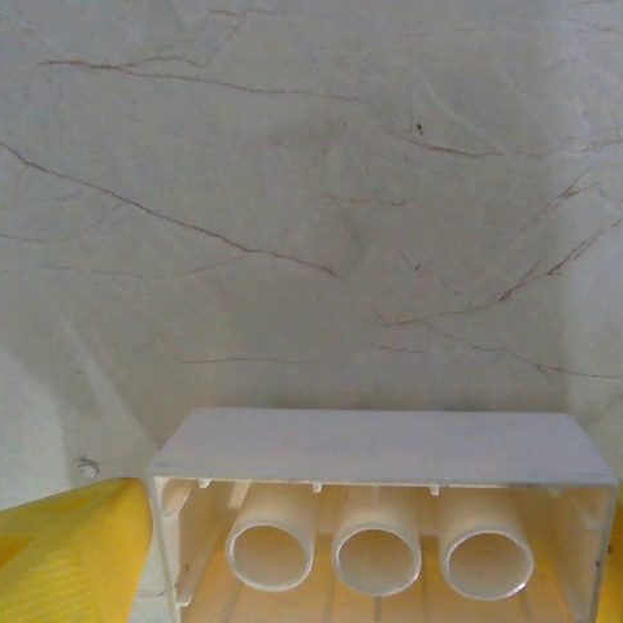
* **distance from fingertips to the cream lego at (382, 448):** 1 inch.
